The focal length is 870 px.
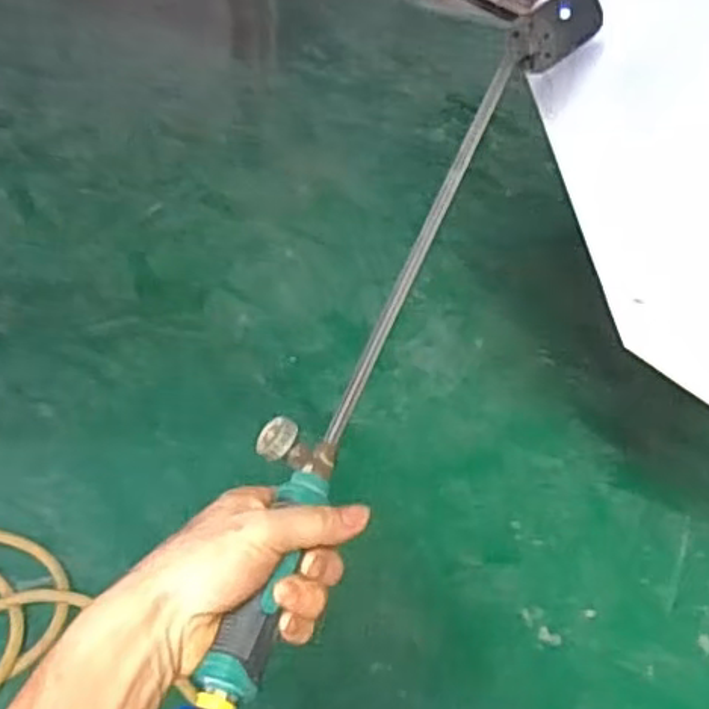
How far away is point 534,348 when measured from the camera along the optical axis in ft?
5.615

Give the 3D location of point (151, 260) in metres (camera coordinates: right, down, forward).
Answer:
(-0.441, -0.204, 1.912)

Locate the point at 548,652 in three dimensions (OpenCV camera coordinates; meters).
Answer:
(0.279, 0.429, 1.244)

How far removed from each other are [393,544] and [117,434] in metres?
0.551

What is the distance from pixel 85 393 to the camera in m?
1.608

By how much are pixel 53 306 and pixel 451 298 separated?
0.833m

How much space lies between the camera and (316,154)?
2.237 metres

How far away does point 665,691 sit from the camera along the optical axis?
1201 millimetres

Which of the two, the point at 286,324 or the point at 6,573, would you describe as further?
the point at 286,324

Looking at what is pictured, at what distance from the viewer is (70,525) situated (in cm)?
150.5

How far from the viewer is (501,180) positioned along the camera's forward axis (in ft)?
6.792

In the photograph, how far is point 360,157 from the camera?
2195 millimetres

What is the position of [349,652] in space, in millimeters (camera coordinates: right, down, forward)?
(-7, 441, 1287)

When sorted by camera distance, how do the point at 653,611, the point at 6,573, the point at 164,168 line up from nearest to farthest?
the point at 653,611 < the point at 6,573 < the point at 164,168

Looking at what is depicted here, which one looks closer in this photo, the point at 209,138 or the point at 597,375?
the point at 597,375

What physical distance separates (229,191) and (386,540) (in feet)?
3.450

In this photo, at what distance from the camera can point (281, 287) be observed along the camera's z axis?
1839 mm

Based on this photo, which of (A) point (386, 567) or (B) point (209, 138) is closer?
(A) point (386, 567)

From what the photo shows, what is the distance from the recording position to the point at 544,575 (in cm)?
133.7

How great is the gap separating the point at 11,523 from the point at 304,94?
149.4cm

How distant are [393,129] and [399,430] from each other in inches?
41.16

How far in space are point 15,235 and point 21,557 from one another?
0.838m

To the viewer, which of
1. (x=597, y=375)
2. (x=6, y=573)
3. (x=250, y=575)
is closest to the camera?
(x=250, y=575)
